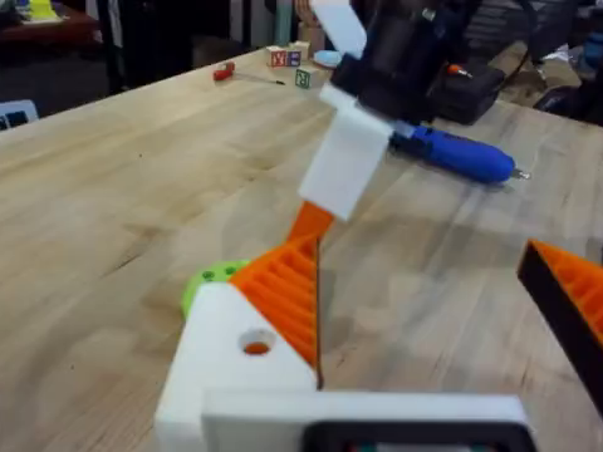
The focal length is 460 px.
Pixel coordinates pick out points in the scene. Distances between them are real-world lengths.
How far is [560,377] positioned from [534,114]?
62.2 centimetres

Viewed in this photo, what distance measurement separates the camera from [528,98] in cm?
146.6

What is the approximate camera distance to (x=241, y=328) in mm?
115

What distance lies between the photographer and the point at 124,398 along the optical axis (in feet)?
1.019

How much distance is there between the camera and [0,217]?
0.455 meters

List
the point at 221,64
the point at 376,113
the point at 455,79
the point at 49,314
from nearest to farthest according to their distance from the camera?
the point at 376,113, the point at 49,314, the point at 455,79, the point at 221,64

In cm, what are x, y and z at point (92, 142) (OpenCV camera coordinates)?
(-26.7, -10.7, 59.4)

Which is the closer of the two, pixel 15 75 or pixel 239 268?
pixel 239 268

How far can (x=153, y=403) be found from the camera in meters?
0.309

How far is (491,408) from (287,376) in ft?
0.138

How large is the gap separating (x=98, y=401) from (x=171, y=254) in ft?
0.510

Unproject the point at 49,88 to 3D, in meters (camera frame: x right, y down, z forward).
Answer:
(-1.563, -0.854, 2.891)

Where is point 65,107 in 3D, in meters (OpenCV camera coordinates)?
(-1.358, -0.685, 2.683)

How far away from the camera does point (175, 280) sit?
0.406 meters

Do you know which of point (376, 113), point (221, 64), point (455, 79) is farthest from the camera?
point (221, 64)

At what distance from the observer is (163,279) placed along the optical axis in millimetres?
406

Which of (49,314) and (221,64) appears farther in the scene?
(221,64)

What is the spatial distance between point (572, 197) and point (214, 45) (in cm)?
202.2

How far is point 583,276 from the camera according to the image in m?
0.140

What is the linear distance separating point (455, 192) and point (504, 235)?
0.303 ft

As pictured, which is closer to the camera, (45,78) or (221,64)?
(221,64)

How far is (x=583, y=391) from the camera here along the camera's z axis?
0.347m

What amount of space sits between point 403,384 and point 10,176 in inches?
18.48
